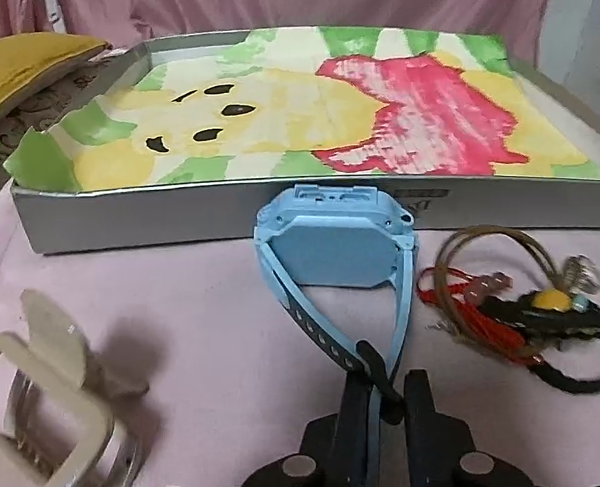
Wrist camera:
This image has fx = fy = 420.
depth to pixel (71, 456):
3.4 inches
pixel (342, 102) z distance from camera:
11.6 inches
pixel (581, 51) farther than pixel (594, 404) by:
41.1 inches
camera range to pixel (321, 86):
12.4 inches
